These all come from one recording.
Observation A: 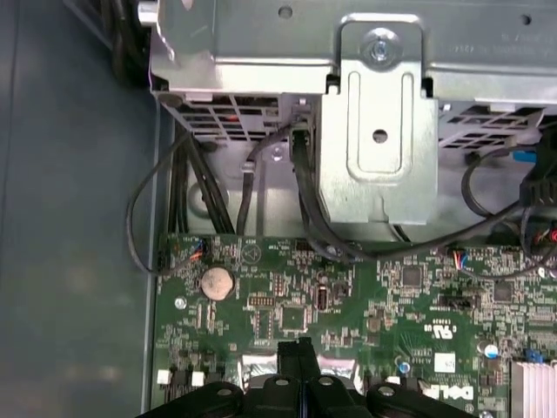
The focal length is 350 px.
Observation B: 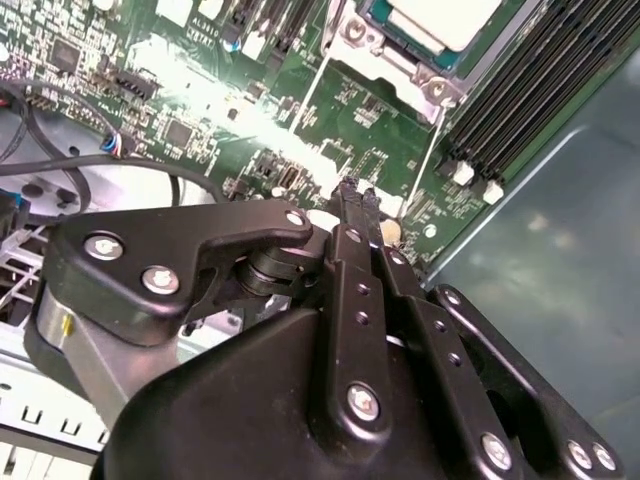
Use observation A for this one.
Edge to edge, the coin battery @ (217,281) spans 22 mm.
